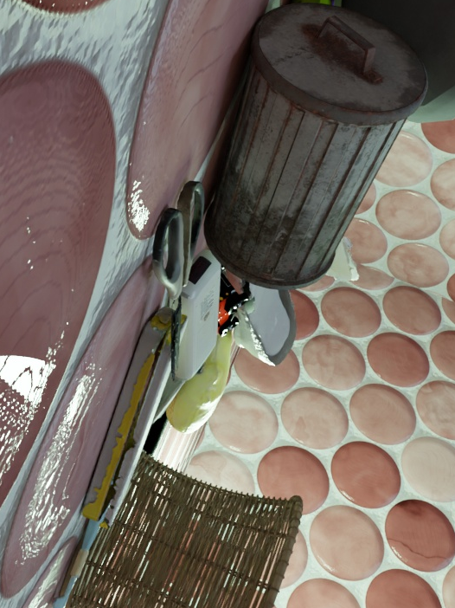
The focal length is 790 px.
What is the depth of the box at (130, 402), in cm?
68.9
